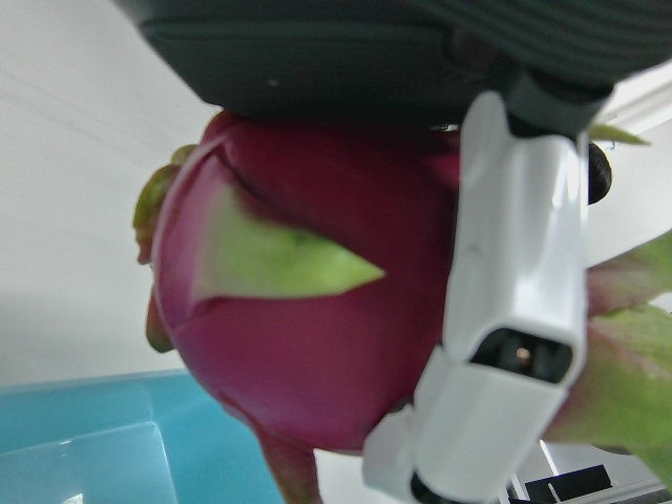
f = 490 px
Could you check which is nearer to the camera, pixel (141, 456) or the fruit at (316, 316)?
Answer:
Comparing pixel (141, 456) with the fruit at (316, 316), the nearer to the camera is the fruit at (316, 316).
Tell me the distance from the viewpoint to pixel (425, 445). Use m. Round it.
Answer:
Looking through the camera, pixel (425, 445) is about 0.08 m away.
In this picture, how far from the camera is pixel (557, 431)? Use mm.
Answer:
Pixel (557, 431) has a depth from the camera of 94 mm.
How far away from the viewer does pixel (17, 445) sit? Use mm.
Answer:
Pixel (17, 445) lies at roughly 281 mm from the camera.
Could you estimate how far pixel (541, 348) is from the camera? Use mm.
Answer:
In this image, the depth of pixel (541, 348) is roughly 70 mm.
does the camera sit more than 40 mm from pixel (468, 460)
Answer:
Yep.
